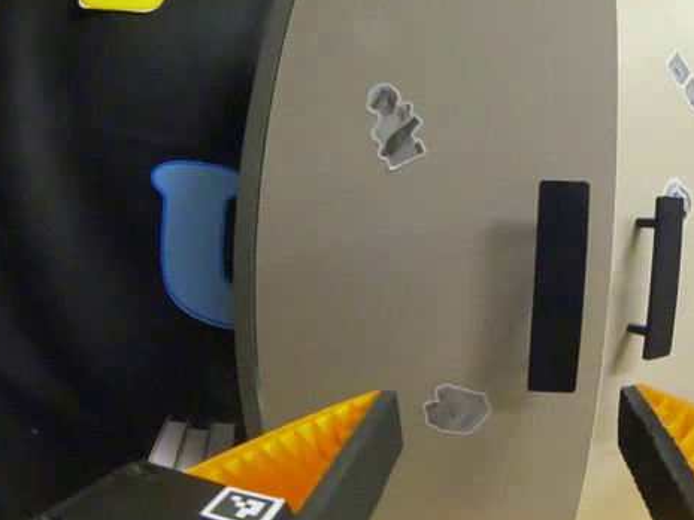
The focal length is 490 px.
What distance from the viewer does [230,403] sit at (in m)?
0.811

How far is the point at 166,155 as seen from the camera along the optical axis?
73.7 cm

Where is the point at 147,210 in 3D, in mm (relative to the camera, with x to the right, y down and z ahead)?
(-337, -72, 744)

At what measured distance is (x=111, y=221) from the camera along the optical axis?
0.736m

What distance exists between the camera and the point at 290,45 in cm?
30.6

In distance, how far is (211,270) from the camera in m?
0.773

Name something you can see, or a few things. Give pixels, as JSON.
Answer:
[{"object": "cabinet", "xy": [509, 224]}]

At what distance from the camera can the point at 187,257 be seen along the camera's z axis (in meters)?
0.765

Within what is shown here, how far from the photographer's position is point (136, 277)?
756 millimetres

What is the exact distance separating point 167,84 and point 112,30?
0.169 m

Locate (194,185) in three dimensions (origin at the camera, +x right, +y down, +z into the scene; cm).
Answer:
(-25.4, -12.3, 75.1)

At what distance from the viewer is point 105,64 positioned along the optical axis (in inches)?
27.33

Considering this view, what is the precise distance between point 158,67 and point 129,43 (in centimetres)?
8.3

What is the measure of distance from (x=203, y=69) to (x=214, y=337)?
49.6 cm
